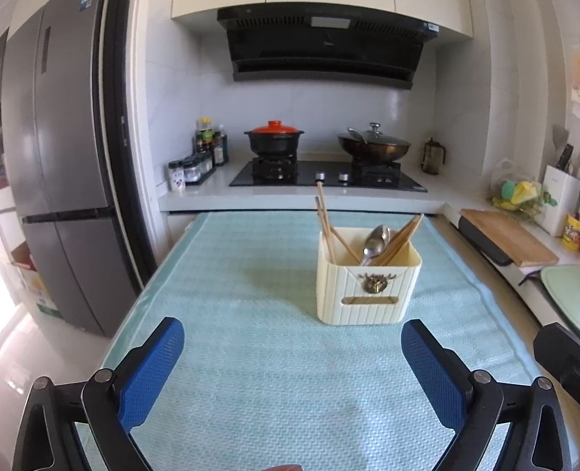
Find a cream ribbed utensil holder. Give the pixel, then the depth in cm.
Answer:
(366, 290), 37.8 cm

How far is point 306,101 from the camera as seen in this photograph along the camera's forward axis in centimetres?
119.1

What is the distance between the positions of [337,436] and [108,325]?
4.479ft

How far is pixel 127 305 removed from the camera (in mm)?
1003

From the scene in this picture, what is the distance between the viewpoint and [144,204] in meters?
0.78

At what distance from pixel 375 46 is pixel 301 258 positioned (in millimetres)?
1011

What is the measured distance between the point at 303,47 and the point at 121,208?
99.3 cm

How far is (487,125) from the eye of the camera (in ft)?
2.45

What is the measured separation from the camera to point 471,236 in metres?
0.64

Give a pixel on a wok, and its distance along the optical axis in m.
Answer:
[373, 144], 0.902 m

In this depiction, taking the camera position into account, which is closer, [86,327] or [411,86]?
[411,86]

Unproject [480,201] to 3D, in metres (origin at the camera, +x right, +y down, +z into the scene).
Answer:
(0.766, -0.146, 0.837)

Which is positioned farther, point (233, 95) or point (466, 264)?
point (233, 95)

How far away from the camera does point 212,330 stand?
41.0 centimetres

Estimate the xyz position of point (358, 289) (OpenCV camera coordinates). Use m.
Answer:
(0.104, 0.082, 0.381)

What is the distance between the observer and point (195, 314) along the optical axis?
1.454 ft

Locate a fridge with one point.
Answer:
[57, 177]

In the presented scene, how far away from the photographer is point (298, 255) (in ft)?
2.03

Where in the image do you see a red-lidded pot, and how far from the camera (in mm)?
(274, 137), 963 mm

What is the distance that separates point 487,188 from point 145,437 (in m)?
1.28

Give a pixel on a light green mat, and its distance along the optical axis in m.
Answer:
[251,346], 0.383 m

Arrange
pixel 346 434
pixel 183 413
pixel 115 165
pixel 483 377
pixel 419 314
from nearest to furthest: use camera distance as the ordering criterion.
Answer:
pixel 483 377 < pixel 346 434 < pixel 183 413 < pixel 419 314 < pixel 115 165
